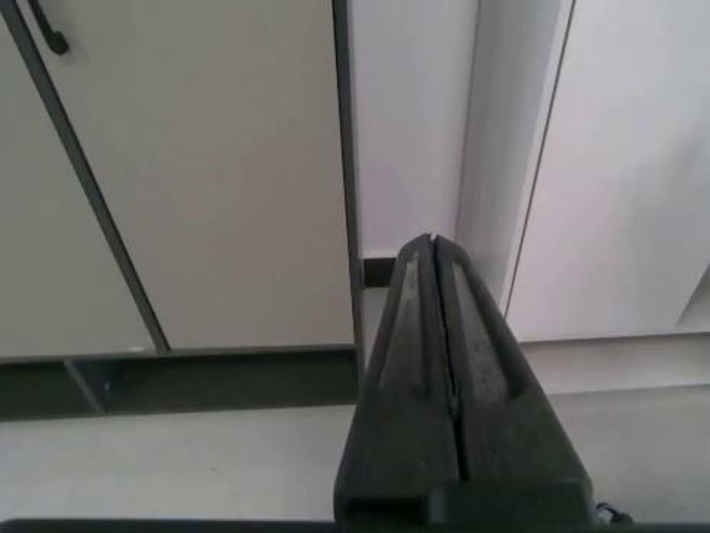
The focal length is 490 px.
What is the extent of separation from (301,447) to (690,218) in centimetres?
50.3

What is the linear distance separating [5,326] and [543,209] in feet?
1.866

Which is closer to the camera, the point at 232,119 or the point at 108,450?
the point at 232,119

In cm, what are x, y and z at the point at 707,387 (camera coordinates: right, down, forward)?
(49.8, 17.1, 63.4)

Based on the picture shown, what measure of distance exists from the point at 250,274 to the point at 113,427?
0.321 metres

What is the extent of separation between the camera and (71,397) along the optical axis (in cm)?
63.3

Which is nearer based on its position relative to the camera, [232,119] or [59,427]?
[232,119]

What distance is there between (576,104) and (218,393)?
523 mm

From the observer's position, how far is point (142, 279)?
490 millimetres

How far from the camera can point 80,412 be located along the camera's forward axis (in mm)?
633

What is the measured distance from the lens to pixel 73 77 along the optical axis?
37.2cm

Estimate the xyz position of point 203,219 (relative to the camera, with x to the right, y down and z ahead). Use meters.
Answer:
(-0.134, -0.041, 0.443)

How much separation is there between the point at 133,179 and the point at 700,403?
0.732 meters

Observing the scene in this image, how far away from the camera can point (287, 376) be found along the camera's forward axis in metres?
0.626

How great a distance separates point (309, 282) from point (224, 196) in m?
0.120

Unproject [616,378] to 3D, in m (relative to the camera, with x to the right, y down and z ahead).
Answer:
(0.353, 0.151, 0.620)

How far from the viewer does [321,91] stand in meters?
0.367

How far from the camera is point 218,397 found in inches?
24.77

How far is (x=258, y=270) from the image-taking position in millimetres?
479

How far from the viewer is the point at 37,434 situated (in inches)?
24.79
